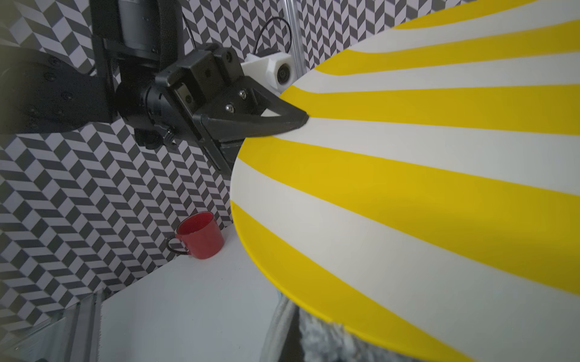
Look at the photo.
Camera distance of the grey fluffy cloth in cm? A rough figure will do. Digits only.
6
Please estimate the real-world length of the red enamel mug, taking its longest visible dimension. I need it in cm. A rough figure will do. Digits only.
13
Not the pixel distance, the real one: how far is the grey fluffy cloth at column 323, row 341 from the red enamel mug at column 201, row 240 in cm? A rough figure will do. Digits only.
50
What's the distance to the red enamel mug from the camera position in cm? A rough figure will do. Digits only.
50
